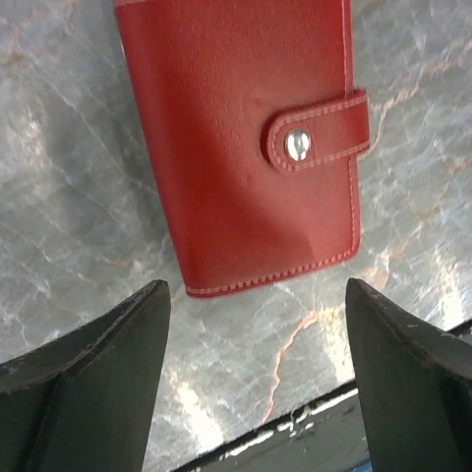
Along the tool's pointing axis, how far past the tip is the wallet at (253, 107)?
About 4.0 cm.
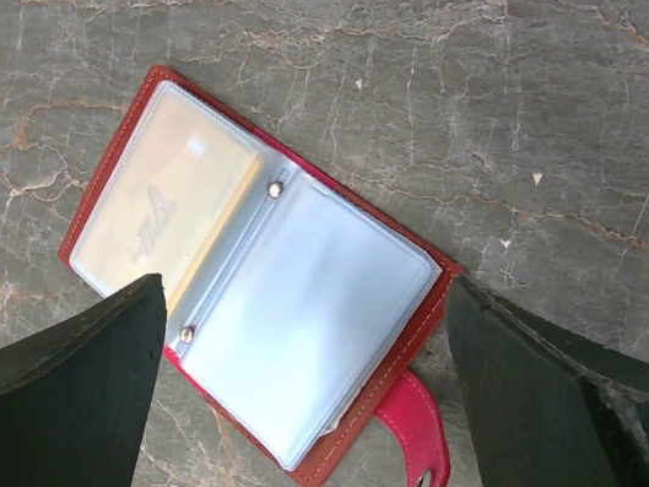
Along the tool's pointing axis, how far past the tip is the wallet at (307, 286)?
About 2.5 cm.
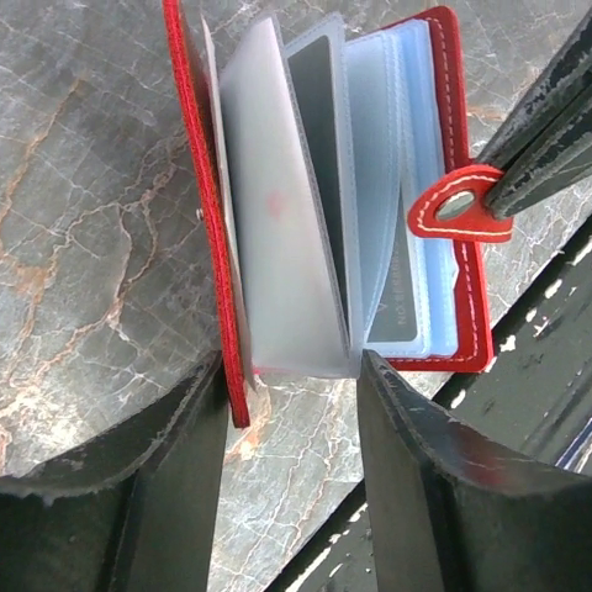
Along the tool's pointing axis, how far past the tip is the wallet?
About 2.0 cm.
